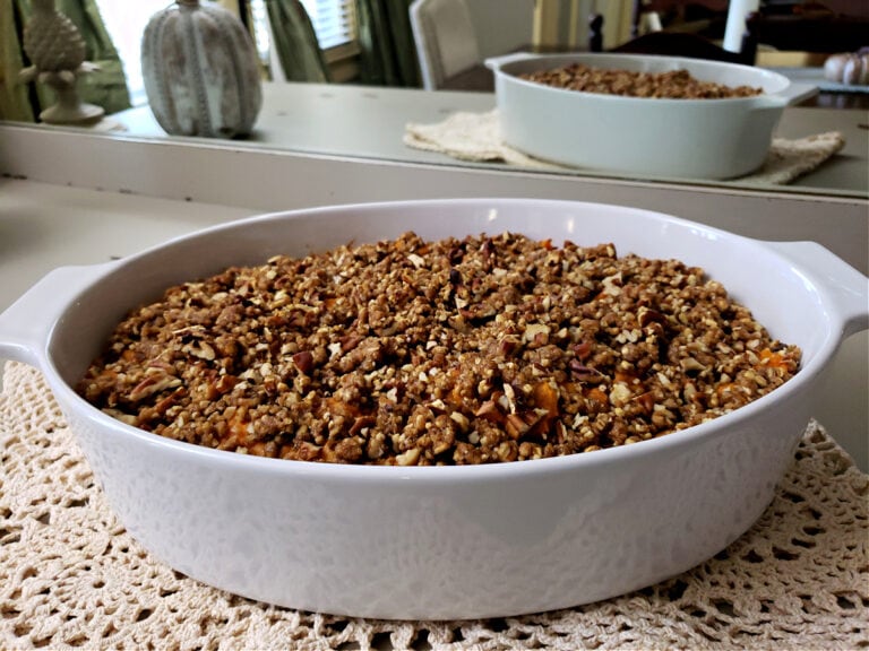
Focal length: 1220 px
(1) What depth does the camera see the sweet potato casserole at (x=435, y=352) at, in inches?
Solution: 19.4 inches.
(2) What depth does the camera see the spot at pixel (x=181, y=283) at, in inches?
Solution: 22.3 inches.
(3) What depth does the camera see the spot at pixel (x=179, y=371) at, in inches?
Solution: 19.5 inches.
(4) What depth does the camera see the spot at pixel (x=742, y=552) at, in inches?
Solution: 18.3 inches.
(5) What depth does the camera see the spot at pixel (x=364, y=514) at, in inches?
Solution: 16.2 inches.
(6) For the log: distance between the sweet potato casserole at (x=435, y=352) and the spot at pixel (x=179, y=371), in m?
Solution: 0.104 meters.
